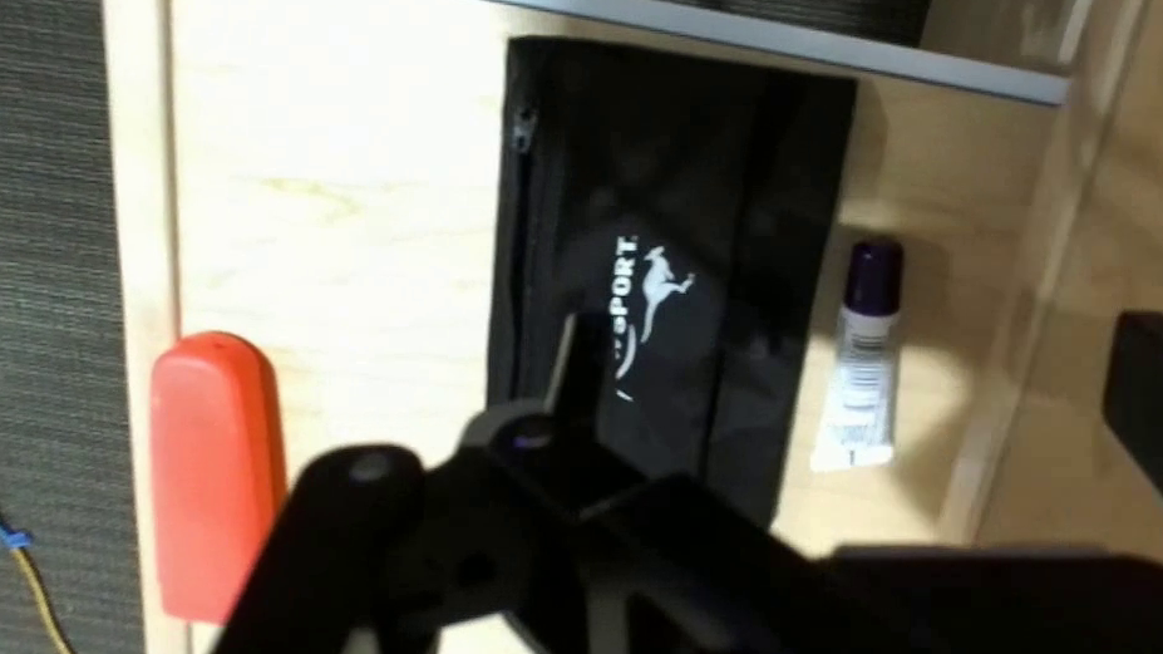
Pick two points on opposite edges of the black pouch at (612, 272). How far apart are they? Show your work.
Physical size ≈ 10.1 cm
Edges: (496, 255), (814, 303)
Size in the image = √((814 - 496)² + (303 - 255)²) = 322 px
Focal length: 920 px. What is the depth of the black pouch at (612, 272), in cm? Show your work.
Depth = focal length · physical size / size in the image = 920 · 10.1 / 322 = 28.9 cm
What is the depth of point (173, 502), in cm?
33.1
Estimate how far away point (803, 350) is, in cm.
30.2
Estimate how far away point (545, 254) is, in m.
0.276
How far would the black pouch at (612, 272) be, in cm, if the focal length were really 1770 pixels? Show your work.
Depth = focal length · physical size / size in the image = 1770 · 10.1 / 322 = 55.5 cm
